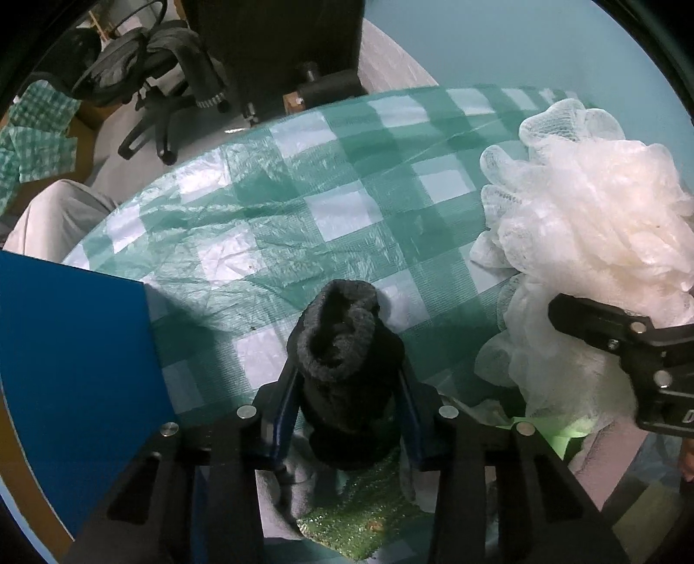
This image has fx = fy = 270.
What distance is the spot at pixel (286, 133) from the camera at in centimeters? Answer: 16.2 centimetres.
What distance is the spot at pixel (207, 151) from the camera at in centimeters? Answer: 15.8 centimetres.
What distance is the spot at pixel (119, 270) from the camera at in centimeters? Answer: 14.9 centimetres.
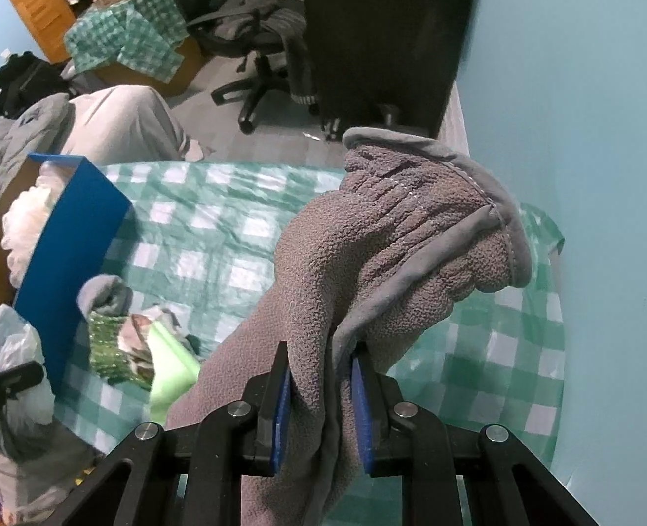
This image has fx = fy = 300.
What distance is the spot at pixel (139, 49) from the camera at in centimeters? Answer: 104.1 centimetres.
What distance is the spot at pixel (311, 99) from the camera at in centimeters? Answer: 117.9 centimetres.
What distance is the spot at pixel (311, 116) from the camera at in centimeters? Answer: 132.3 centimetres.
